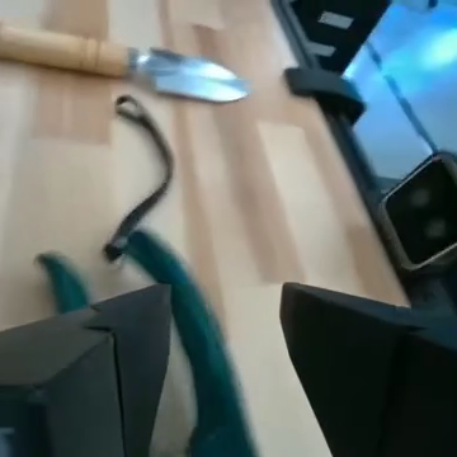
**Question:** To crop the black strap at (168,164) out of the photo while keeping the pruners at (163,259), which edge should you trim from: top or bottom?
**Answer:** top

**Question:** If this photo were flipped upside down, would the pruners at (163,259) appear above the black strap at (168,164)?
**Answer:** yes

